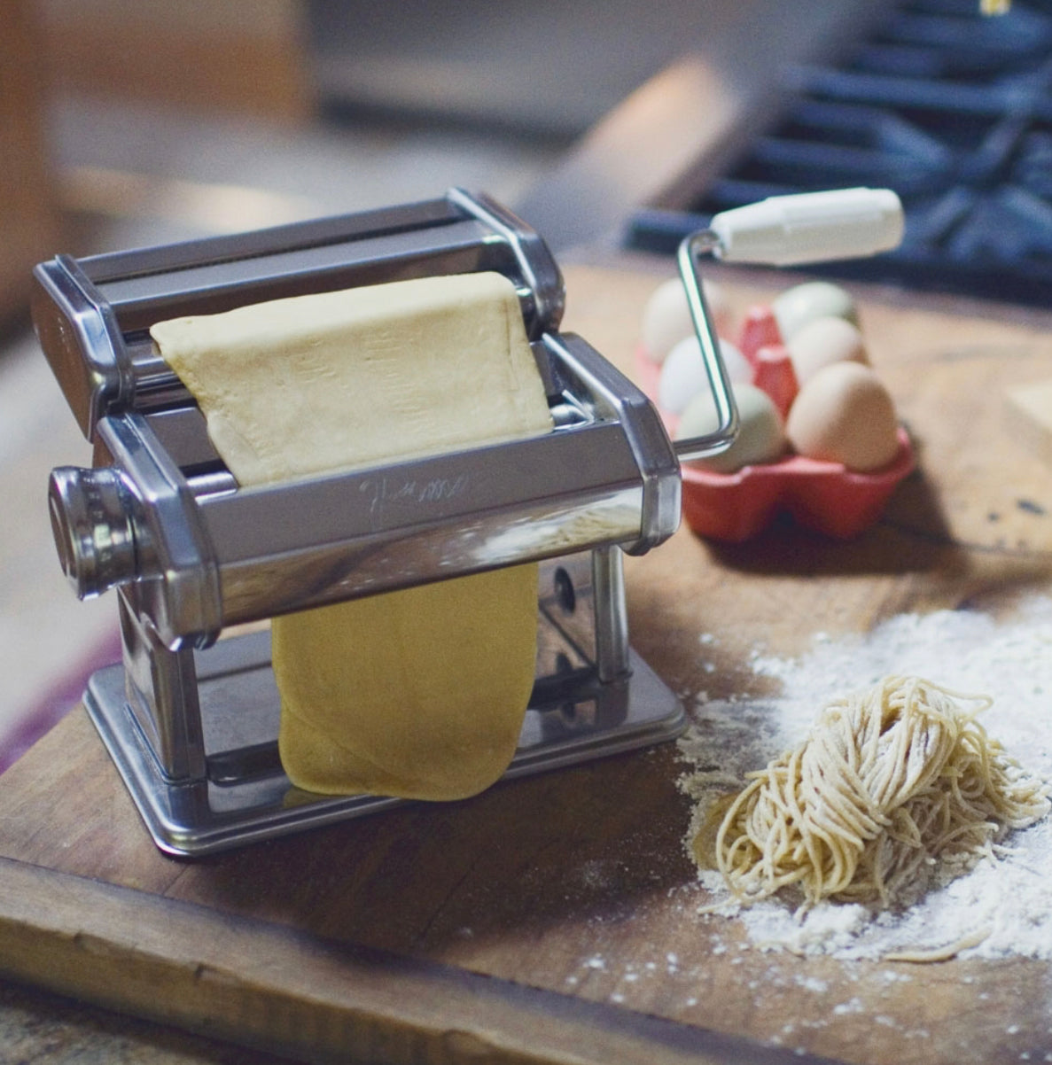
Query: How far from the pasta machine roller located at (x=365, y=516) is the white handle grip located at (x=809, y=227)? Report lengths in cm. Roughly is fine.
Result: My estimate is 27 centimeters.
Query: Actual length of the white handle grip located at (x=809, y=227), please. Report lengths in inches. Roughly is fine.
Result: I'd say 3 inches.
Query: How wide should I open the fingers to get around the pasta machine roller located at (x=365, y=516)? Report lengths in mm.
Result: roughly 210 millimeters
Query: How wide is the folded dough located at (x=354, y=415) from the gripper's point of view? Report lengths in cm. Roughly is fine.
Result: I'd put it at 11 centimeters.
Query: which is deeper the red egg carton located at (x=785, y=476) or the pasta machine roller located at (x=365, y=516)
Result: Looks like the red egg carton.
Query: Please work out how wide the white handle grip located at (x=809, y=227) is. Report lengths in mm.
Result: About 28 millimeters.
